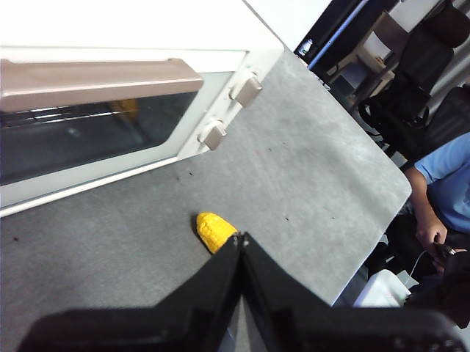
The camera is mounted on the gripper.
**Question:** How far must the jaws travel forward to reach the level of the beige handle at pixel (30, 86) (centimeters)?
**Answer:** 5.5

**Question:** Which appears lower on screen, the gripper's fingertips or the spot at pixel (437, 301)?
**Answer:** The spot at pixel (437, 301).

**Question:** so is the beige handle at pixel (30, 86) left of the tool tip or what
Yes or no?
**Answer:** Yes.

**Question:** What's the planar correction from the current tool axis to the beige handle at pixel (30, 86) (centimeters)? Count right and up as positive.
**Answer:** -9.8, 5.6

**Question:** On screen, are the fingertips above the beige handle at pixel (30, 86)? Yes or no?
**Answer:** No.

